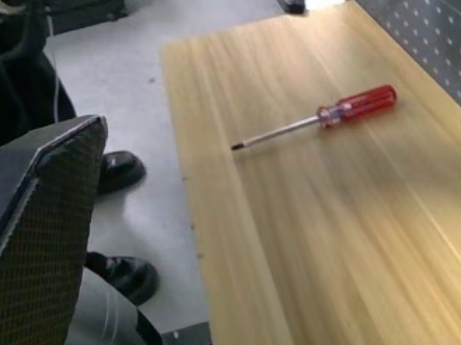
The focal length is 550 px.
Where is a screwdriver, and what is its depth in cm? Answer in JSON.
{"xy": [381, 98], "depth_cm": 57.3}
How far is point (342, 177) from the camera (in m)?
0.51
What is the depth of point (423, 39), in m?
0.60
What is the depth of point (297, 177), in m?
0.52
